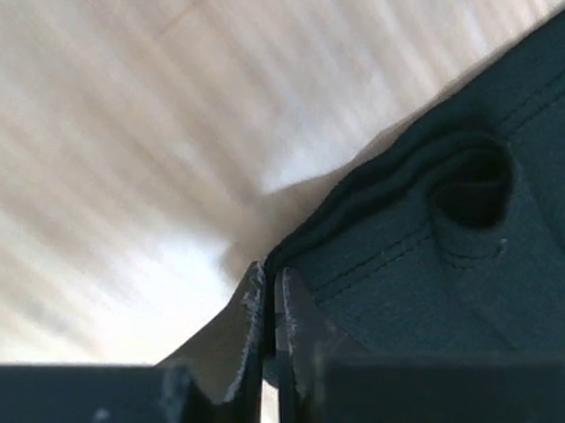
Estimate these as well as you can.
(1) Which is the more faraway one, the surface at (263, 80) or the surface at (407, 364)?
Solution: the surface at (263, 80)
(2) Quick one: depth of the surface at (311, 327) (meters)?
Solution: 0.098 m
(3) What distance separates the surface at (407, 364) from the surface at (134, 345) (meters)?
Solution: 0.148 m
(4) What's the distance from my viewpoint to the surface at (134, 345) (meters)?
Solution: 0.168 m
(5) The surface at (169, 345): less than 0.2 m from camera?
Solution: yes
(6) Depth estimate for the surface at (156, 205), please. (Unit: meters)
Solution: 0.147 m
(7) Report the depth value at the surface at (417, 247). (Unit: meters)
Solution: 0.170 m
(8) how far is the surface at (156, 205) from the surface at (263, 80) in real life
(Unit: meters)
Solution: 0.044 m
